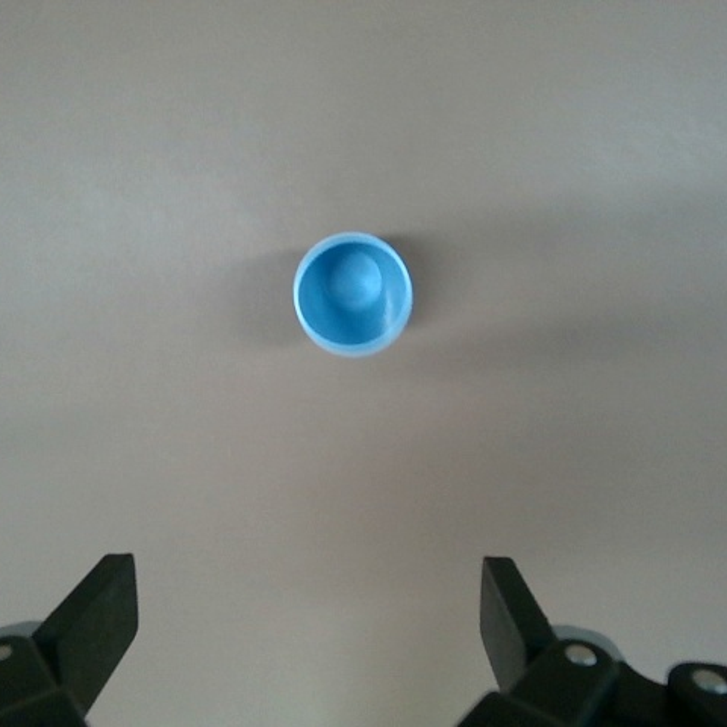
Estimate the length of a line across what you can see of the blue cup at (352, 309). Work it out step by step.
Real size ~ 8.8 cm
Edge pixels: (352, 232), (352, 356)
Apparent size = 356 - 232 = 124 px
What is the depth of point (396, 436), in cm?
51.8
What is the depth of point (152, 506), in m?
0.535
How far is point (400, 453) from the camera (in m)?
0.522
